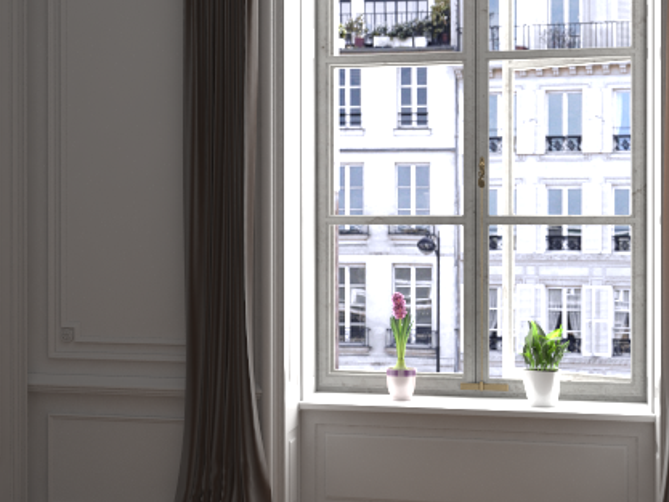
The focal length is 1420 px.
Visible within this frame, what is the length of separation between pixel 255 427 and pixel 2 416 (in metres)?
1.08

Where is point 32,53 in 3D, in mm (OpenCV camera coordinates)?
(-1314, -863, 6073)

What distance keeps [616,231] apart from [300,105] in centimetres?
353

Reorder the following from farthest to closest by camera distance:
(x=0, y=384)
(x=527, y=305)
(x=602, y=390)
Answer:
(x=527, y=305) → (x=602, y=390) → (x=0, y=384)

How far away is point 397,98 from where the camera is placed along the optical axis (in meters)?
9.35

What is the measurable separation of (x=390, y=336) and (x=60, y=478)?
3671 millimetres

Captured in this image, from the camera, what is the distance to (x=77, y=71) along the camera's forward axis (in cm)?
604

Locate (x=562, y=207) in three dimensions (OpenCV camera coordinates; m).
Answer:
(1.43, -0.28, 9.24)

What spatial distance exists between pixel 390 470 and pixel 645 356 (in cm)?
122

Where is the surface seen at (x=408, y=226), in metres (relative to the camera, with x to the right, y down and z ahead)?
(0.47, -0.16, 9.37)

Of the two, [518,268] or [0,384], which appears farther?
[518,268]

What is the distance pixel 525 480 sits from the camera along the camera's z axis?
6.14m

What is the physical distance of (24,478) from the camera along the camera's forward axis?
6015mm

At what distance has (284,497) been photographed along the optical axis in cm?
595

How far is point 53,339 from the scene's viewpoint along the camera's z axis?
20.0 ft

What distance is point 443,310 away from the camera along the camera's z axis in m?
9.36

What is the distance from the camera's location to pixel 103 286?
605cm

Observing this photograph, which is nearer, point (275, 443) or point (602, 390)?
point (275, 443)

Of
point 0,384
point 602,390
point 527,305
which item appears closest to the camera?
point 0,384

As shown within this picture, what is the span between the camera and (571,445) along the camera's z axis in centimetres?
611

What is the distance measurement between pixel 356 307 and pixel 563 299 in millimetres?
1312

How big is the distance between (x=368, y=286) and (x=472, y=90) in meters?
3.13
